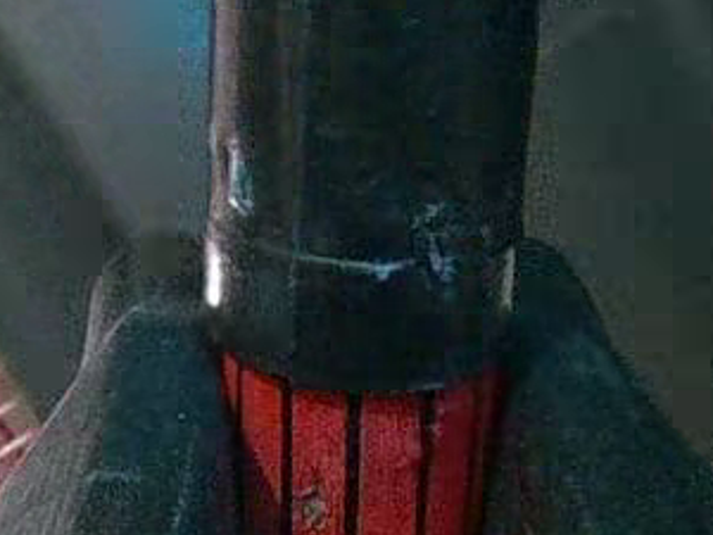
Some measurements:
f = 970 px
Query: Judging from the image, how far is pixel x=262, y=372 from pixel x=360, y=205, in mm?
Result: 15
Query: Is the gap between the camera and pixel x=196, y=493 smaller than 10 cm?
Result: yes
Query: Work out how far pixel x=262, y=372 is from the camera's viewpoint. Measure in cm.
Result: 7.0
